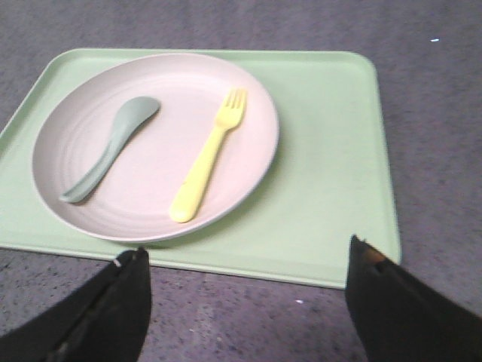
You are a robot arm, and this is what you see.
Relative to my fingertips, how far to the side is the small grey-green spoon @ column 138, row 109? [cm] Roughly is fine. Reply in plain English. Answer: The arm's lateral step to align the jaws with the small grey-green spoon @ column 138, row 109 is 11 cm to the left.
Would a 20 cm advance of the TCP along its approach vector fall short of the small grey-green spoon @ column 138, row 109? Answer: Yep.
